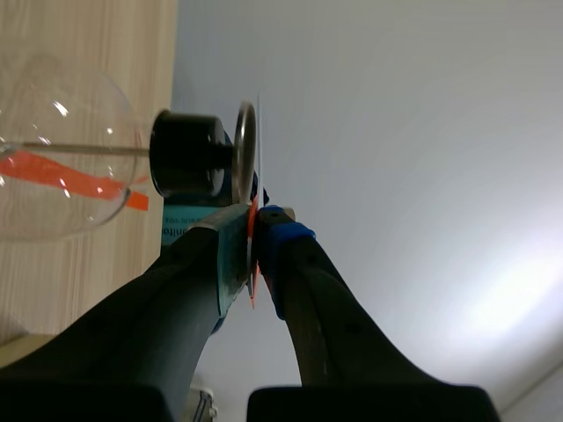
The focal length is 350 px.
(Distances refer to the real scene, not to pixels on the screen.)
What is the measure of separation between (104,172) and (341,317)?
12.72 inches

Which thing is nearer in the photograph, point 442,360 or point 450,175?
point 450,175

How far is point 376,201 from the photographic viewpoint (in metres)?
1.165

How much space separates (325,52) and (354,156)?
12.54 inches

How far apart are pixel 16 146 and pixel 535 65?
1.105 m

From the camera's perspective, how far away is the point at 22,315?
22.7cm

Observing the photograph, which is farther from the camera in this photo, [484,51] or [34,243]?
[484,51]

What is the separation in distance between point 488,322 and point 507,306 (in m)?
0.130

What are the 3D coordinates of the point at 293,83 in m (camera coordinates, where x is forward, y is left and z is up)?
(0.923, -0.017, 0.338)

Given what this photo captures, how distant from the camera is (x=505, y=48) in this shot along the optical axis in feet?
2.823

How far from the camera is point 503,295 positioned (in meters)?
1.454

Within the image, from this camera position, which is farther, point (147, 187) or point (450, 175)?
point (450, 175)

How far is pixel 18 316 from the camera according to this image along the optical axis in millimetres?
225

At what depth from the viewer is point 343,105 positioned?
0.960 meters

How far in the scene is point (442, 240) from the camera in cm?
126.4

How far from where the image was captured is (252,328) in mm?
1665

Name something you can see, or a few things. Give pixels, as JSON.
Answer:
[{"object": "thin red strip", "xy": [252, 215]}]

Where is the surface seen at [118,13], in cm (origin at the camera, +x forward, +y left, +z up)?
(34.2, 17.0, 19.7)
